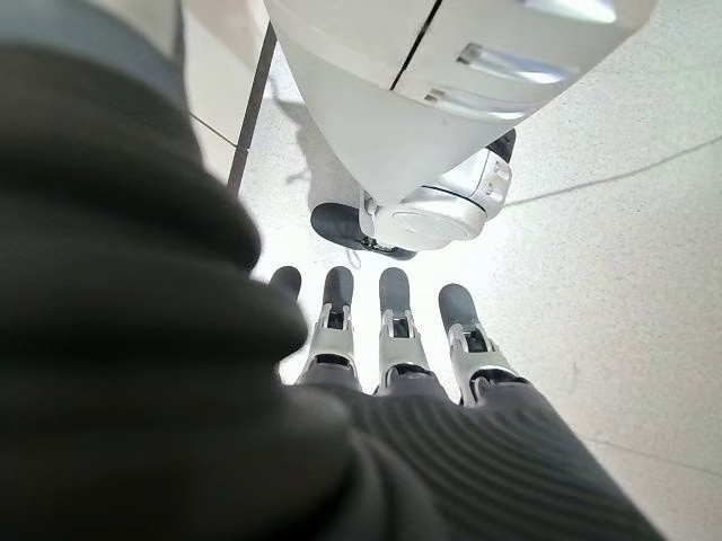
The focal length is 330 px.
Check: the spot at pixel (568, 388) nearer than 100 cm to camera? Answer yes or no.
Yes
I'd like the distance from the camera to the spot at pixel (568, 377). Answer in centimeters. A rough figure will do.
Roughly 54 cm.
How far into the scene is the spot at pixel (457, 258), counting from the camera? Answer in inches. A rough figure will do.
The camera is 21 in from the spot at pixel (457, 258).
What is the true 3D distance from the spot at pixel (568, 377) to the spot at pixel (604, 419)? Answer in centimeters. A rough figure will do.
About 9 cm, straight-line.
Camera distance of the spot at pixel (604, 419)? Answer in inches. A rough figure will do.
Roughly 21 in.
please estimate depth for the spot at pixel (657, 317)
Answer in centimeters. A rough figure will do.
About 52 cm from the camera.
